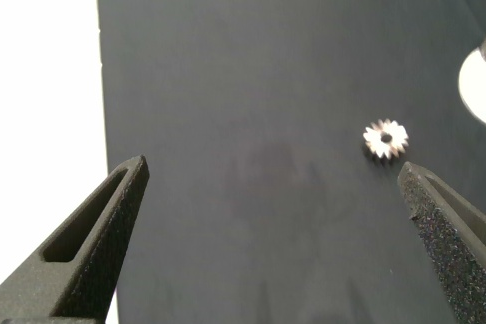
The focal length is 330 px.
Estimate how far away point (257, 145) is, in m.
0.47
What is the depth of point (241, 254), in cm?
42.2
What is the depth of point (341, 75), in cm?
47.9
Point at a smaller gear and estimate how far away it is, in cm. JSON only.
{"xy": [385, 136], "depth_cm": 41.2}
